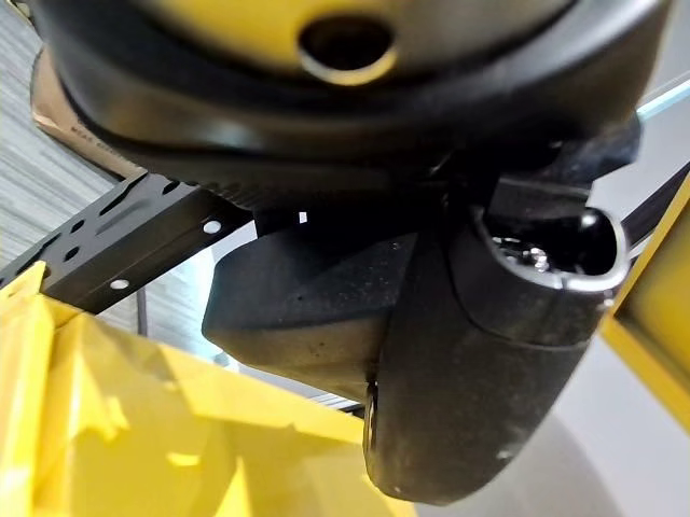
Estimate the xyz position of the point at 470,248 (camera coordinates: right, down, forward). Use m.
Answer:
(0.018, -0.004, 0.053)

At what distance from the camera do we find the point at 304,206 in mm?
77

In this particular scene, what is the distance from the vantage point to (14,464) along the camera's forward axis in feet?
0.317

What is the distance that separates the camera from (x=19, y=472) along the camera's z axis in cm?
9.7

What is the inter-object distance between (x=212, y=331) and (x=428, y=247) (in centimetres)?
6.4

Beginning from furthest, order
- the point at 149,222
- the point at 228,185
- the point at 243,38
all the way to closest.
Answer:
the point at 149,222 → the point at 228,185 → the point at 243,38

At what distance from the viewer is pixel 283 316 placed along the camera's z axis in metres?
0.080

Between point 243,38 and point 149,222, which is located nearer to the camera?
point 243,38

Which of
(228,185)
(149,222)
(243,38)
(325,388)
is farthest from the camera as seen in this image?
(149,222)

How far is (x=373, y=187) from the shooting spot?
62mm

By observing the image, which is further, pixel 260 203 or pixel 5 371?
pixel 5 371

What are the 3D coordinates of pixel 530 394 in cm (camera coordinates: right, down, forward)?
(3.1, 2.3, 6.0)

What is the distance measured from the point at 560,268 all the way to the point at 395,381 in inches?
1.51

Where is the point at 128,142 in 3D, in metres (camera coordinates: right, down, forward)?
(-0.038, -0.021, 0.054)

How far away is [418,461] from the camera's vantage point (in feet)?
0.251

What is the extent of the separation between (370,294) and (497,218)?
30 millimetres

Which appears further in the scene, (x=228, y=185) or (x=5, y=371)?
(x=5, y=371)

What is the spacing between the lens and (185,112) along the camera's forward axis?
0.049 metres

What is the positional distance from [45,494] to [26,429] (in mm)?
22

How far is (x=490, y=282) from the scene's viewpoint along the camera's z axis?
5.2cm

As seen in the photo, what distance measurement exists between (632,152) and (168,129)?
75mm

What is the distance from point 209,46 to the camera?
4.4cm

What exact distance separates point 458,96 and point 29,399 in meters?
0.157
